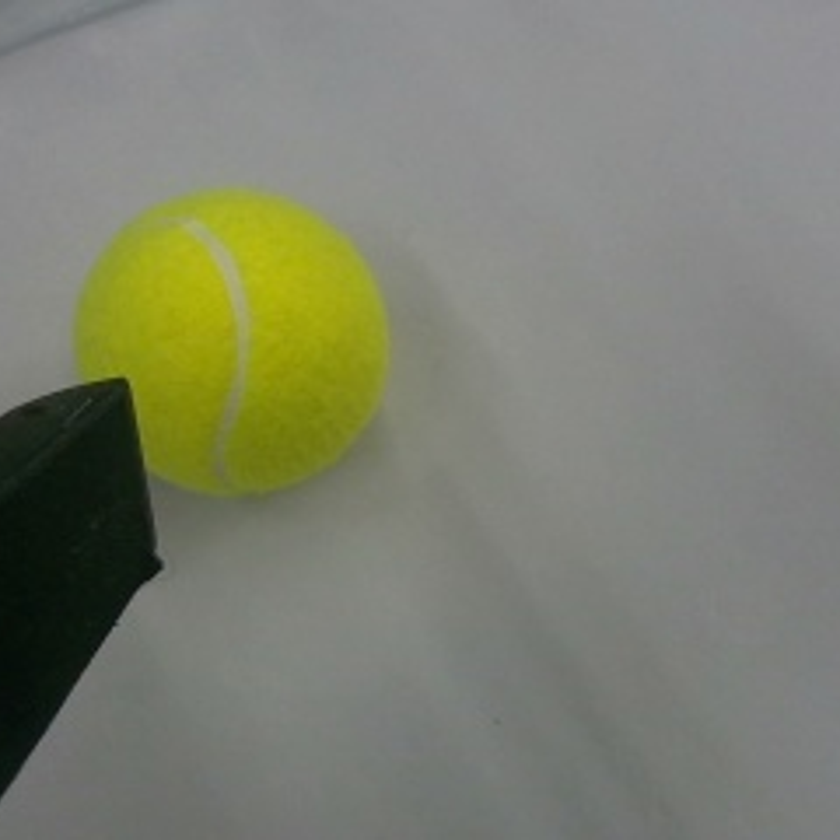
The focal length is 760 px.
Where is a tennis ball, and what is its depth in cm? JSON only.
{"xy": [232, 306], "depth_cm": 14.1}
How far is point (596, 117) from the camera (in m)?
0.249
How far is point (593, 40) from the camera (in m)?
0.264
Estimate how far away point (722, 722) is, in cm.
17.5
